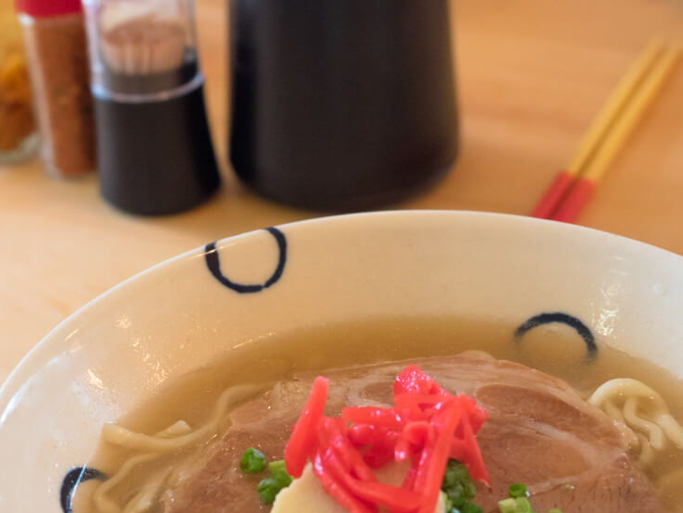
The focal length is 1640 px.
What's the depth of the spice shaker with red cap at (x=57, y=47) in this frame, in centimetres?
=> Maybe 59.8 centimetres.
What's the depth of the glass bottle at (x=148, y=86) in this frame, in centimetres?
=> Maybe 57.3 centimetres.
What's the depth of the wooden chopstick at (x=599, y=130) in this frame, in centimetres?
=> Maybe 62.7 centimetres.
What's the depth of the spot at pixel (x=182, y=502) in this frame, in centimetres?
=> Maybe 42.3 centimetres.
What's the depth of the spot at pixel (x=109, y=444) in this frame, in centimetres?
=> Maybe 43.0 centimetres.
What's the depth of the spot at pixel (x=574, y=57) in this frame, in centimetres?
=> Maybe 69.1 centimetres.
